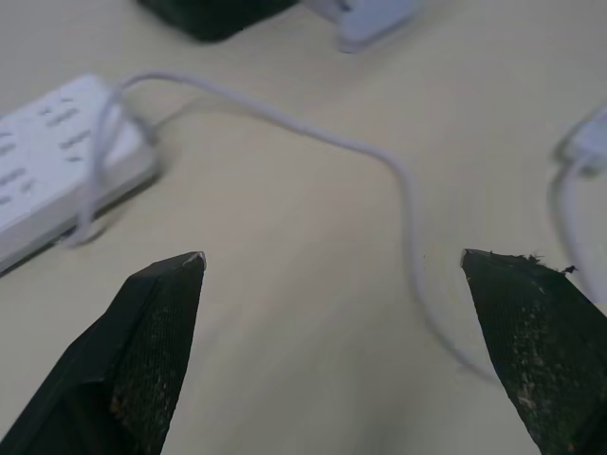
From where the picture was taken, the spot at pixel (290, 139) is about 24.6 centimeters away.
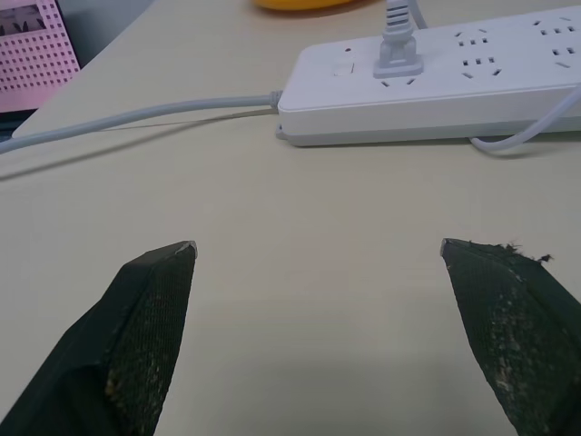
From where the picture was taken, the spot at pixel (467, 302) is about 8.7 centimeters away.
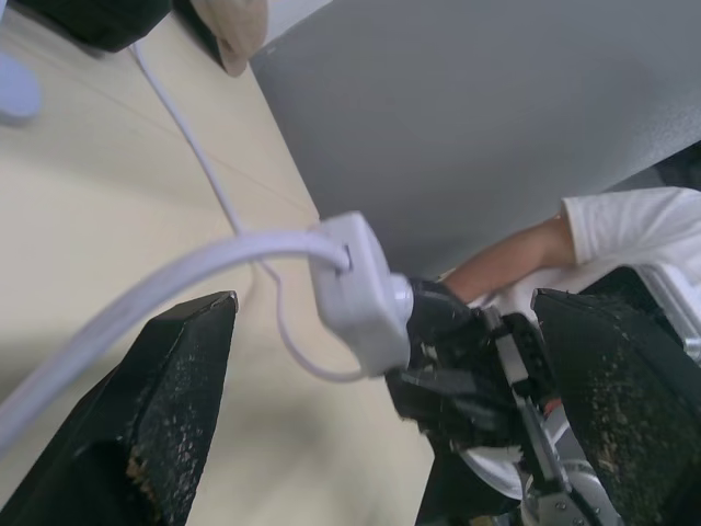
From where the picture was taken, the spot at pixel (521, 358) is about 17.2 centimeters away.
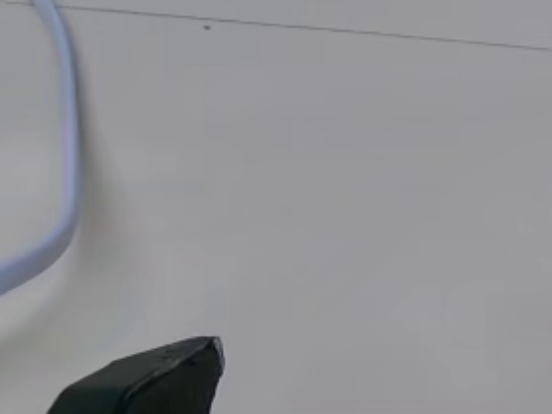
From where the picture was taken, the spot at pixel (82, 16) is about 25.2 centimeters away.
